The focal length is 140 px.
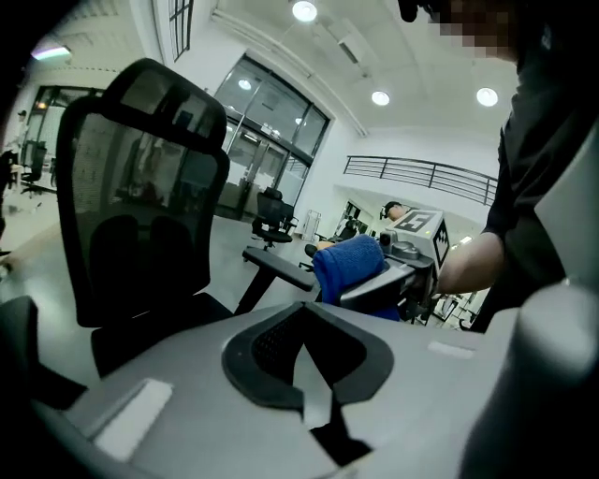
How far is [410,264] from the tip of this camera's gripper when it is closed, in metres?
0.134

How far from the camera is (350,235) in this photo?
7.063 feet

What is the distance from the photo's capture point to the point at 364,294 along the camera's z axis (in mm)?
135

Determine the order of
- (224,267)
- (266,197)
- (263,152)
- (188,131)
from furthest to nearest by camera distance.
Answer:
(263,152), (266,197), (224,267), (188,131)

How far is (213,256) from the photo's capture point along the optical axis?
1.741 metres

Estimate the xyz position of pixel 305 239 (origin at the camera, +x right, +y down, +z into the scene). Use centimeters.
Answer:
(14.1, 17.3, 489.9)

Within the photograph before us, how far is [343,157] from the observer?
188.04 inches

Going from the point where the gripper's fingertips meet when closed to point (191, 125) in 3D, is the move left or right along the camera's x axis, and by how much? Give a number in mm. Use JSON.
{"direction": "left", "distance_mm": 319}

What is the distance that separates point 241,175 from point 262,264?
12.637ft

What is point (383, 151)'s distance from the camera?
155.59 inches

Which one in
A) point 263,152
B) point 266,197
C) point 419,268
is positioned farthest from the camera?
point 263,152

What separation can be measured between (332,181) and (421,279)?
17.229ft

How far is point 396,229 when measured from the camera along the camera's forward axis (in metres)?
0.193

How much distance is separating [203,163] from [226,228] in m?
2.892

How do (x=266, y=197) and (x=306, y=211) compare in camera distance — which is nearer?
(x=266, y=197)

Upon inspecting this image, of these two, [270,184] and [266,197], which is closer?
[266,197]

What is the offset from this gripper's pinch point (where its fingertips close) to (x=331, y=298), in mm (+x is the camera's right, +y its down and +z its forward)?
(25, 16, 34)

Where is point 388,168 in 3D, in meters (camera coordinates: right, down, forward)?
(2.732, -2.075, 3.792)

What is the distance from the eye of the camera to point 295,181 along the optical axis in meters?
4.510

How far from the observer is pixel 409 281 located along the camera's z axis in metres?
0.143

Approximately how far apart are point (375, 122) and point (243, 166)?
15.558 feet

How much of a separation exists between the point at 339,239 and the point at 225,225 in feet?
8.353

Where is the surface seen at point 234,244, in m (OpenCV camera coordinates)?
(-1.175, 0.170, 2.343)

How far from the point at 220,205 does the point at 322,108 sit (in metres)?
4.434

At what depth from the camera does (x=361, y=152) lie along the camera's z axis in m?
4.526

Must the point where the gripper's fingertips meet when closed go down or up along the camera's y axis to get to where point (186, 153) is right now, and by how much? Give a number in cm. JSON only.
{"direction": "up", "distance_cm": 29.5}

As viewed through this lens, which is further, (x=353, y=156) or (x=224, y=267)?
(x=353, y=156)
